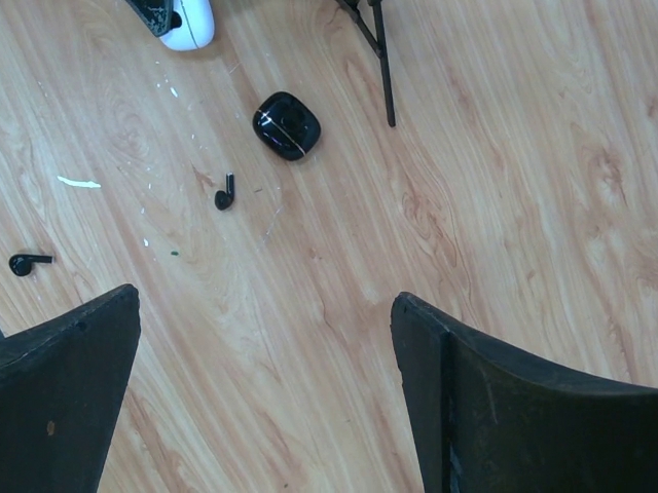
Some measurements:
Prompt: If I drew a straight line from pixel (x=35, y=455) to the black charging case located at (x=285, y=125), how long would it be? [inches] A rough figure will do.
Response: 12 in

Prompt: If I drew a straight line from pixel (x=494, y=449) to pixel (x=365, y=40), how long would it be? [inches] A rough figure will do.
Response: 15 in

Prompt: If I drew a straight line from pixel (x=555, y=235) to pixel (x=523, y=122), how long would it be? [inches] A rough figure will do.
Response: 4 in

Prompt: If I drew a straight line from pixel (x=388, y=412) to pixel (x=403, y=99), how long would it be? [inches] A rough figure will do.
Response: 11 in

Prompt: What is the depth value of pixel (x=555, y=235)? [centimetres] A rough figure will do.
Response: 44 cm

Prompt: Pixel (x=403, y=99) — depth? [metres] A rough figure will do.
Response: 0.39 m

